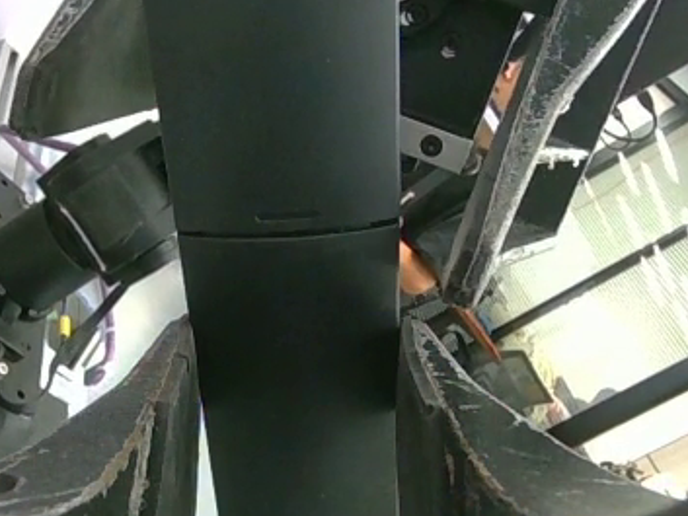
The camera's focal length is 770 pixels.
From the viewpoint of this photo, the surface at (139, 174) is 17.5 in away.
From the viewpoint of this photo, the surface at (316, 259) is 5.1 in away.
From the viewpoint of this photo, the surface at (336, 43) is 4.5 in away.
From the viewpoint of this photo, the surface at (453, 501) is 3.4 in away.
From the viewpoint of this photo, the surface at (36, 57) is 5.3 in away.
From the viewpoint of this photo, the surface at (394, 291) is 5.4 in away.
